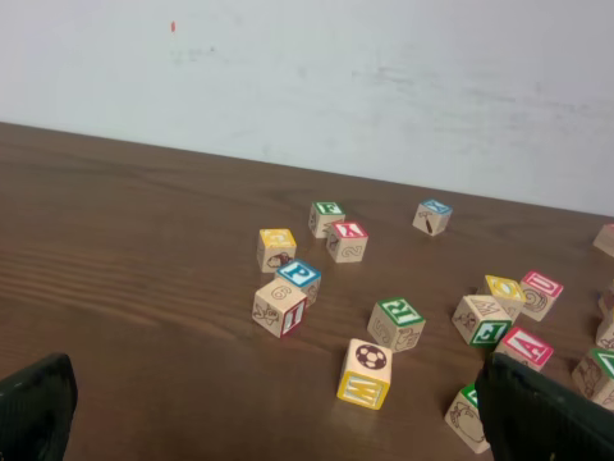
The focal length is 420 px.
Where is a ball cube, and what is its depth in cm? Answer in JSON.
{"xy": [395, 320], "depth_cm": 31.5}
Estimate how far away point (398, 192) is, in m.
0.587
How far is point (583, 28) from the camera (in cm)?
49.8
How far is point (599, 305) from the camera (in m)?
0.418
